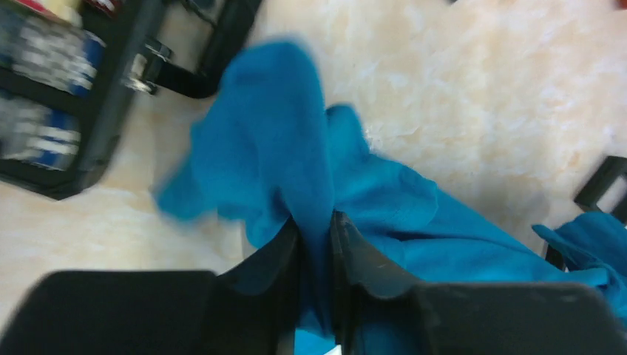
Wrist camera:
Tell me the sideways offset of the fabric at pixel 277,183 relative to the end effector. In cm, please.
Left by 1.8 cm

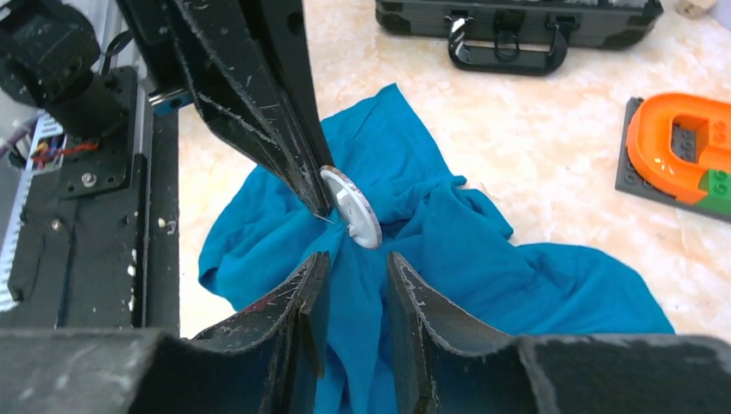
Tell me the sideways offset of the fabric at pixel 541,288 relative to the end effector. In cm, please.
Right by 15.1 cm

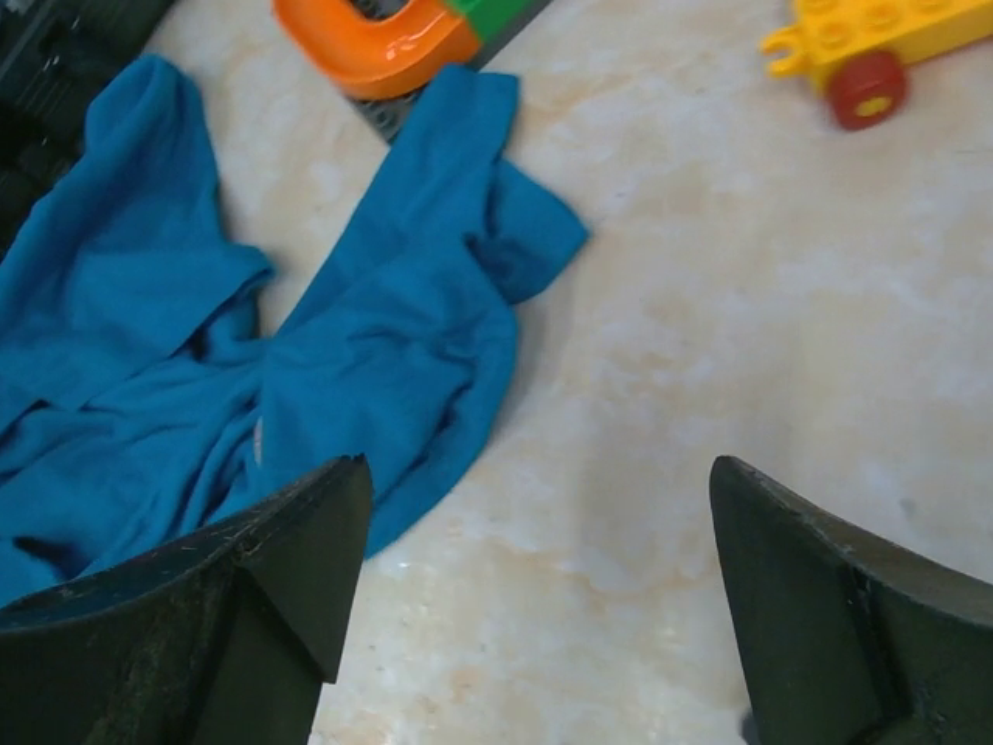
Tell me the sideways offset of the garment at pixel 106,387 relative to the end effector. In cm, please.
Left by 20.0 cm

